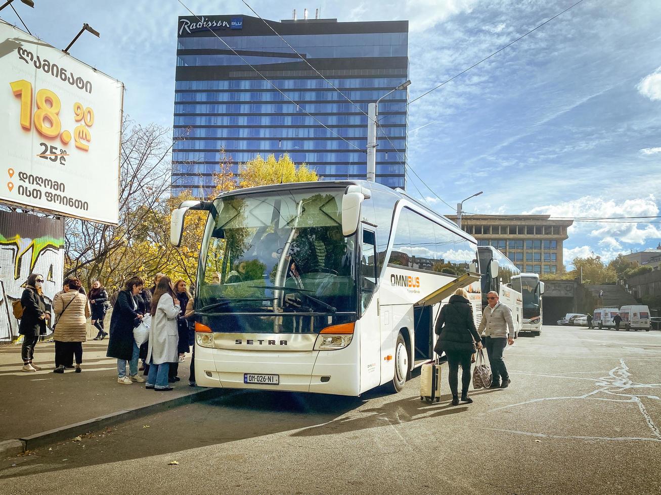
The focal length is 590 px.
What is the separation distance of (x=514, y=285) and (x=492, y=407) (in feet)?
71.9

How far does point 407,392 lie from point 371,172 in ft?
29.0

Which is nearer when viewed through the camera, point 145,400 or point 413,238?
point 145,400

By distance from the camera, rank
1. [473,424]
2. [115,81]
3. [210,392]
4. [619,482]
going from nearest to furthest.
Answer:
1. [619,482]
2. [473,424]
3. [210,392]
4. [115,81]

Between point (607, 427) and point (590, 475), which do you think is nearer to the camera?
point (590, 475)

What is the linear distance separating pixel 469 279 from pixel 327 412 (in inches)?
135

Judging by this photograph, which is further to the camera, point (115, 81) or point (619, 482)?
point (115, 81)

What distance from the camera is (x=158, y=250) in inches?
758

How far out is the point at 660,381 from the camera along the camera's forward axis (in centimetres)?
1158

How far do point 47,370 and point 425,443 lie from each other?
8088 millimetres

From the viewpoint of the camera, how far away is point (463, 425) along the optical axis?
24.0 ft

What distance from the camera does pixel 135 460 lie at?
5.63 meters

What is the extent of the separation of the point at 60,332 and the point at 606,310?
59.4 m

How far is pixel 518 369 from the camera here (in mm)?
13625

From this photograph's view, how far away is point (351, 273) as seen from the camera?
26.2ft

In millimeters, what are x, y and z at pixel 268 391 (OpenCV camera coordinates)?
(-1100, 2574, 10438)

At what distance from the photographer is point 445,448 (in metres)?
6.06

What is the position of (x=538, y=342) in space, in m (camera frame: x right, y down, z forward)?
(9.28, 4.23, 26.14)

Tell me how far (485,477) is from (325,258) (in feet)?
12.4

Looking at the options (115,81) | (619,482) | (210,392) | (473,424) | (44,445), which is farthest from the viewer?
(115,81)

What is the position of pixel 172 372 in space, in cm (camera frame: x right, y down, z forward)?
(-280, 221, 1039)

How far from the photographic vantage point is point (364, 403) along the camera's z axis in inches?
351

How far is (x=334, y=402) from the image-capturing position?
9.10 meters
